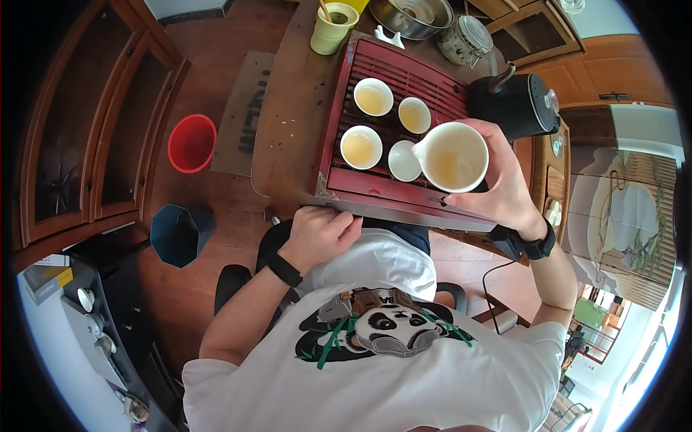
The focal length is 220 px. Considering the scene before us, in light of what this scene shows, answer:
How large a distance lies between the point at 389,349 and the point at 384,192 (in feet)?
0.693

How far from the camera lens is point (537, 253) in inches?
8.28

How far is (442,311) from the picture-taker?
0.979 ft

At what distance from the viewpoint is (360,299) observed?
0.975 ft

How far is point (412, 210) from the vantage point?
1.137ft

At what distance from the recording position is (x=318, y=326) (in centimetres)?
25.5

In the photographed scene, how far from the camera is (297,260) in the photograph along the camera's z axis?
1.010 feet

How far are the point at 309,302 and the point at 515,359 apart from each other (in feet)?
0.988

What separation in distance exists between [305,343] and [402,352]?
4.19 inches

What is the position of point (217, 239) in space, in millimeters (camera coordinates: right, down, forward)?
(-620, 101, 880)

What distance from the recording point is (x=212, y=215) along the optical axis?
86.9 centimetres

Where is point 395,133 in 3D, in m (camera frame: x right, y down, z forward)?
(0.065, -0.126, 0.313)

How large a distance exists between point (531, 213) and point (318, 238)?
272mm

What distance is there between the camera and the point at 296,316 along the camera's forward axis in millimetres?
288

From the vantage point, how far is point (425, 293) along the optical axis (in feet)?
1.407

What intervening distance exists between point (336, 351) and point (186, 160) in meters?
0.892

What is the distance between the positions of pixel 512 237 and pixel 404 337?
0.652 feet

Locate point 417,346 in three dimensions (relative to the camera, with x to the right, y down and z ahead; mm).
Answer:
(68, 135, 195)
